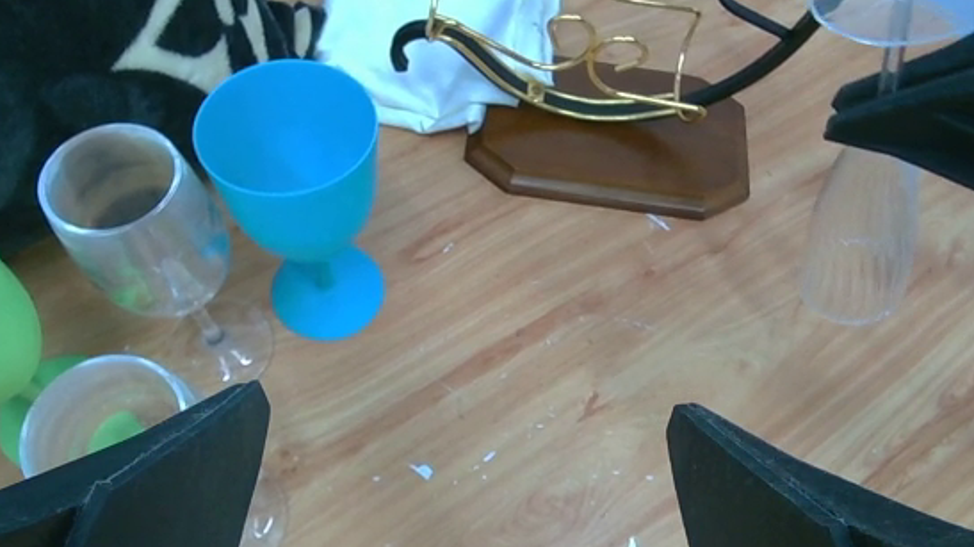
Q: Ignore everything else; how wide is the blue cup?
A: 7.3 cm
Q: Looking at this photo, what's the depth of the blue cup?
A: 37.2 cm
